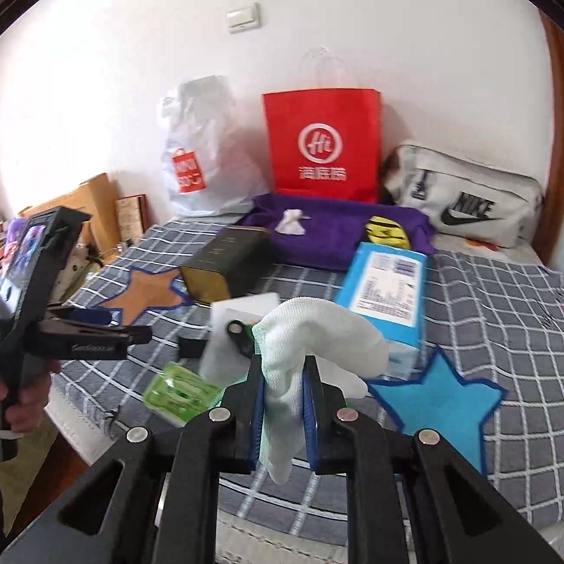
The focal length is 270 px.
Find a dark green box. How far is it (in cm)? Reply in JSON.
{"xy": [230, 264], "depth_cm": 32.5}
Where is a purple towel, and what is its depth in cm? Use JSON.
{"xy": [334, 234], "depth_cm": 47.2}
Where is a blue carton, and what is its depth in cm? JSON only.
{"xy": [386, 290], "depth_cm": 26.3}
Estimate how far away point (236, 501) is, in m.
0.167
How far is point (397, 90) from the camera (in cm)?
43.0
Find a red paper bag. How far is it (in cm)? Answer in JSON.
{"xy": [323, 145], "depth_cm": 47.1}
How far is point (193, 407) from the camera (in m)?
0.203
